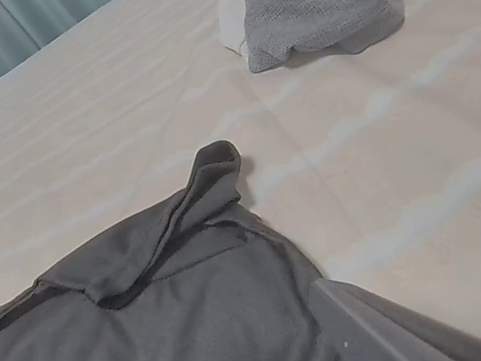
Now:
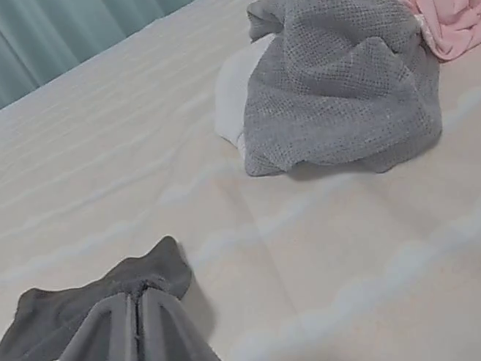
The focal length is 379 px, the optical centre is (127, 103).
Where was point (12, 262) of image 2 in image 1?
[56, 176]
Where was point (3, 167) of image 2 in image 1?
[26, 114]
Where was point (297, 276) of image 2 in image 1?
[299, 127]
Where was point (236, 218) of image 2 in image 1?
[246, 100]
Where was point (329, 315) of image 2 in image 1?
[325, 146]
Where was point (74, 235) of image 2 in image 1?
[109, 143]
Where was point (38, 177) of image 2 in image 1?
[64, 112]
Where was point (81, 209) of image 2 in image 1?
[111, 124]
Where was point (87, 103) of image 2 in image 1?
[97, 49]
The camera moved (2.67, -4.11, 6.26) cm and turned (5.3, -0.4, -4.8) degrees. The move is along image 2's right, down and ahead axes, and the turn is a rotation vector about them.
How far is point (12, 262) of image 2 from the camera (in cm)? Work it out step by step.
Match in image 1: (56, 176)
Lens distortion: too large to triangulate
Depth ≈ 34.3 cm
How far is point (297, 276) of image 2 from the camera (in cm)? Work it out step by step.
Match in image 1: (299, 127)
Lens distortion: too large to triangulate
Depth ≈ 17.6 cm
